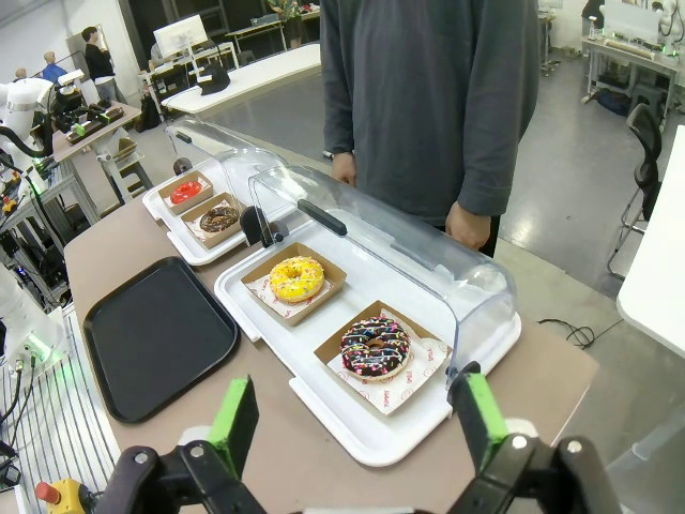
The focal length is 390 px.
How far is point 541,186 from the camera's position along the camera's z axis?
88.03 inches

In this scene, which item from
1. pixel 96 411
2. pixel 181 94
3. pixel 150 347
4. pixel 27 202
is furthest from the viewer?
pixel 181 94

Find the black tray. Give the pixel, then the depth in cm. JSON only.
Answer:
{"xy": [156, 334], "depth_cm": 63.5}

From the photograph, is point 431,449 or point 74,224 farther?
point 74,224

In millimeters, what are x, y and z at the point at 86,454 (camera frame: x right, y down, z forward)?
(-527, 388, 599)

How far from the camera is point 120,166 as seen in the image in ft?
7.701

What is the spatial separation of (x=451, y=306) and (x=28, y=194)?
7.662 feet

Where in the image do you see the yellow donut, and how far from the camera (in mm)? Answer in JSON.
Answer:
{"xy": [294, 280], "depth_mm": 623}

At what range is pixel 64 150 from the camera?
5.896 feet

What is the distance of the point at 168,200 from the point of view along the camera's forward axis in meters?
0.980

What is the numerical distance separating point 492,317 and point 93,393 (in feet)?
2.687

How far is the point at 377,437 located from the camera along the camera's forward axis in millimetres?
435

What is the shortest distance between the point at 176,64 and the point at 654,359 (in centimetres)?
497.9

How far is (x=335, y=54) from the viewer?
0.742 metres

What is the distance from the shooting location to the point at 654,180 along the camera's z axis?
1.240 meters

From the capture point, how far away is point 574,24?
3.704 m

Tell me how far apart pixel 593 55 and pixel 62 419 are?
4738 mm

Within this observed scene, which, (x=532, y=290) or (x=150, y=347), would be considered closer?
(x=150, y=347)

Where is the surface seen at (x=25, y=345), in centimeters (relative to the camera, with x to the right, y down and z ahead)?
(-81.7, 20.6, 73.5)
